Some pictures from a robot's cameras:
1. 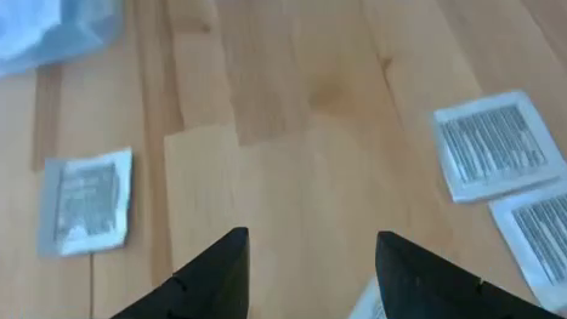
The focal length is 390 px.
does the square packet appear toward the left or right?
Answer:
Left
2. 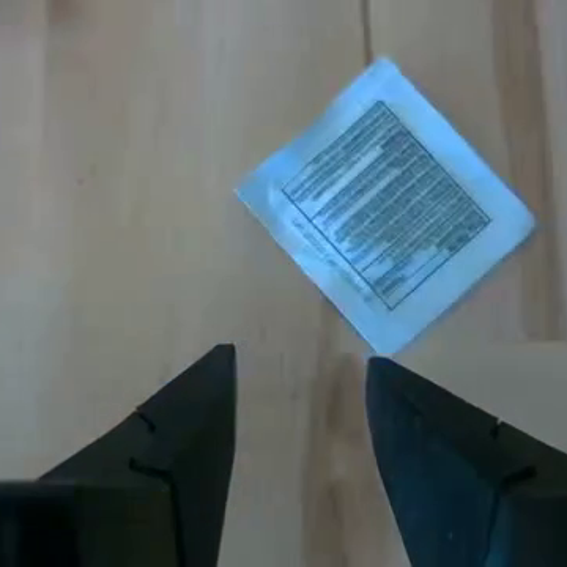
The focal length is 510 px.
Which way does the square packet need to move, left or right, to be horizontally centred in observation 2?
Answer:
Left
